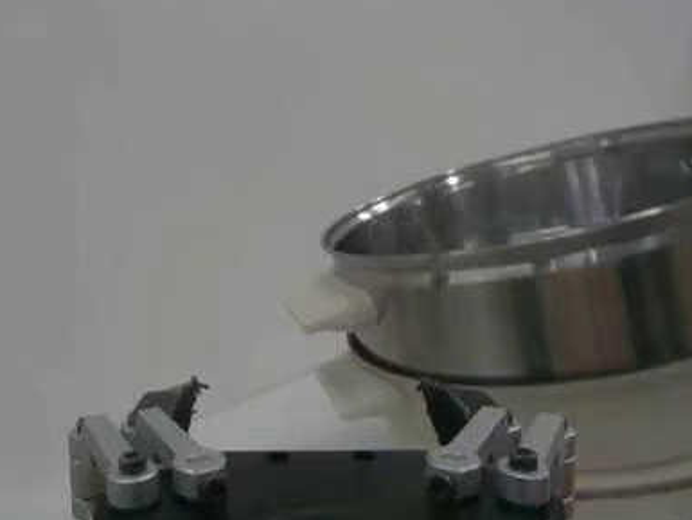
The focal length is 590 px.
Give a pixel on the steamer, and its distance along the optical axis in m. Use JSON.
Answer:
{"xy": [581, 263], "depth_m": 0.284}

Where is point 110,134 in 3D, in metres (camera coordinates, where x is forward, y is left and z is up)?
(0.612, 0.253, 0.135)

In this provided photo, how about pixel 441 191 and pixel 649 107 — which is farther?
pixel 649 107

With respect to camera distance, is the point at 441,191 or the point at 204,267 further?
the point at 204,267

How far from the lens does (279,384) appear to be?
28.29 inches

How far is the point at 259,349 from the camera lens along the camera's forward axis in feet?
2.317

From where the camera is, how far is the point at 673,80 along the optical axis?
0.928 m

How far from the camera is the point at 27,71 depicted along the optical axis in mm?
572

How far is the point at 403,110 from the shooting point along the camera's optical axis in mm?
752

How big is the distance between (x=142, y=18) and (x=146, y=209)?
0.666ft

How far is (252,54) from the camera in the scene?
66.5 centimetres

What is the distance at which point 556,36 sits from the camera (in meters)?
0.836

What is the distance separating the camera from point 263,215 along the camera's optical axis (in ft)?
2.266

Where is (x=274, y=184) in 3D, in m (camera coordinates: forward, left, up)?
(0.692, 0.086, 0.088)

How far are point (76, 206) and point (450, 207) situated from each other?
0.386 m

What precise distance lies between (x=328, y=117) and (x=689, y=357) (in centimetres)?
50.4

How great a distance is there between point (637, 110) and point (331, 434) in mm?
659

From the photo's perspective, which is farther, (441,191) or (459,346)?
(441,191)
